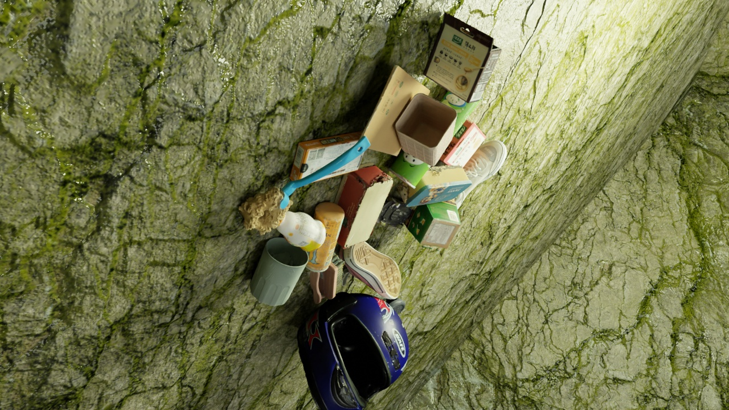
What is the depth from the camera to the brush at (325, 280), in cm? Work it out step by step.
Edges: (331, 261), (331, 299)
True span across the view ≈ 8.4 cm
Span in pixels = 299 − 261 = 38 px
Focal length ≈ 520 px
Depth = focal length × true span / span in pixels = 520 × 8.4 / 38 = 114.9 cm
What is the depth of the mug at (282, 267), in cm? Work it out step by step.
Edges: (291, 244), (259, 302)
True span across the view ≈ 12.6 cm
Span in pixels = √((291 − 259)² + (302 − 244)²) = 66 px
Depth = focal length × true span / span in pixels = 520 × 12.6 / 66 = 99.3 cm
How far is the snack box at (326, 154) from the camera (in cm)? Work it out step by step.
Edges: (290, 171), (361, 158)
True span across the view ≈ 12.8 cm
Span in pixels = √((361 − 290)² + (171 − 158)²) = 72 px
Depth = focal length × true span / span in pixels = 520 × 12.8 / 72 = 92.4 cm
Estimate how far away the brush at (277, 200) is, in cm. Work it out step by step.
Edges: (242, 215), (369, 145)
True span across the view ≈ 24.0 cm
Span in pixels = √((369 − 242)² + (215 − 145)²) = 145 px
Depth = focal length × true span / span in pixels = 520 × 24.0 / 145 = 86.1 cm
